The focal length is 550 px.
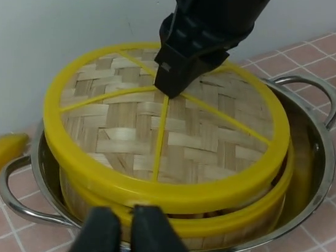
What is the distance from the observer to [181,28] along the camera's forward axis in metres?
0.407

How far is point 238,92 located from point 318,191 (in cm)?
11.1

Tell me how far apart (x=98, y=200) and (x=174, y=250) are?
34.2 cm

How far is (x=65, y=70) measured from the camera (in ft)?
1.690

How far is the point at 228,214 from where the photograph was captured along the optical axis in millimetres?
427

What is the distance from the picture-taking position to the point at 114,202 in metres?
0.420

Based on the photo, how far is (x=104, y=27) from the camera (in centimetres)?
62.2

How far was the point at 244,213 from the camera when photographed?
1.416 feet

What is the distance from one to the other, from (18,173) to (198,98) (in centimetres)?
21.4

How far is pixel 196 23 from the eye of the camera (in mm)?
398

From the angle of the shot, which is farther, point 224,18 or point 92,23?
point 92,23

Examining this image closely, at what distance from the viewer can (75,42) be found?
0.617m

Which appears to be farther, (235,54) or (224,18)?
(235,54)

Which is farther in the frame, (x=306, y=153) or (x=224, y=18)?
(x=306, y=153)

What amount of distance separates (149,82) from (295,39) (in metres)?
0.336

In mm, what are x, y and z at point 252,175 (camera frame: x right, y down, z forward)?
(64, 38, 434)

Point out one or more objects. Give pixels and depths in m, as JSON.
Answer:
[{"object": "lid", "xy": [147, 140], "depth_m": 0.457}, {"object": "steamer", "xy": [239, 218], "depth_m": 0.428}, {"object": "pot", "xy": [309, 170], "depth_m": 0.516}]

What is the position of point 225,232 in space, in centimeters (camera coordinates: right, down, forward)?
(4.2, 8.0, 42.6)
